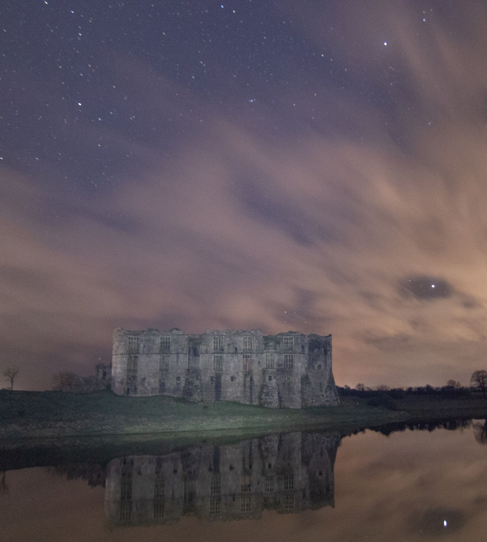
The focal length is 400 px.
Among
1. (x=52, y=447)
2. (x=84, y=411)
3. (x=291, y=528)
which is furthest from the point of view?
(x=84, y=411)

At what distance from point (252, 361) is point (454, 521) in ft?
189

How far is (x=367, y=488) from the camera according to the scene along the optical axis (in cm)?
2509

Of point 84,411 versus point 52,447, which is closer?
point 52,447

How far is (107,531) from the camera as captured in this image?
1834 centimetres

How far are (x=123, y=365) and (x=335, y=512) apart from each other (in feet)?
191

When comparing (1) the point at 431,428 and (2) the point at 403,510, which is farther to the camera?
(1) the point at 431,428

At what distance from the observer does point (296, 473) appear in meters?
29.8

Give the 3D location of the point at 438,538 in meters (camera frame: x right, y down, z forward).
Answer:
(8.06, 11.01, 16.52)

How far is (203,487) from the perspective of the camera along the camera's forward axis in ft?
87.6

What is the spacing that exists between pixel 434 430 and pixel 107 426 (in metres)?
46.2

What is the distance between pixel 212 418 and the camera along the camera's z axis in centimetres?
6197

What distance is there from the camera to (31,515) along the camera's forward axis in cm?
2039

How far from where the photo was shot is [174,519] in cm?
2027

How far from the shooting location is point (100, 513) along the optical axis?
20922mm

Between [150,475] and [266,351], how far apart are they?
159 feet

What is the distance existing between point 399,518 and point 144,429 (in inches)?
1696

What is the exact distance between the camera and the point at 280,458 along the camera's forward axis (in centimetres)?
3516

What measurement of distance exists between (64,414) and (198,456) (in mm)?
25782

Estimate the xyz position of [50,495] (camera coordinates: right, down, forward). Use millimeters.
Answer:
(-11586, 13479, 24016)

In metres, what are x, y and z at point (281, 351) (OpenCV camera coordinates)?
(7.36, 15.37, 76.62)

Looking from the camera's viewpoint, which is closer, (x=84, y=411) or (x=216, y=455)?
(x=216, y=455)

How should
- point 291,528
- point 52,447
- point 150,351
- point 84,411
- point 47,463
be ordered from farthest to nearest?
point 150,351, point 84,411, point 52,447, point 47,463, point 291,528
